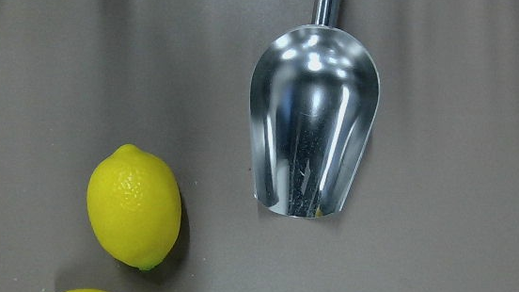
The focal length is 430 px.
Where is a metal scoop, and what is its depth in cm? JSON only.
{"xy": [315, 81], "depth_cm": 32.7}
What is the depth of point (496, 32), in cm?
36.8
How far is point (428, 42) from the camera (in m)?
0.367
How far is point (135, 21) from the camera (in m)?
0.361
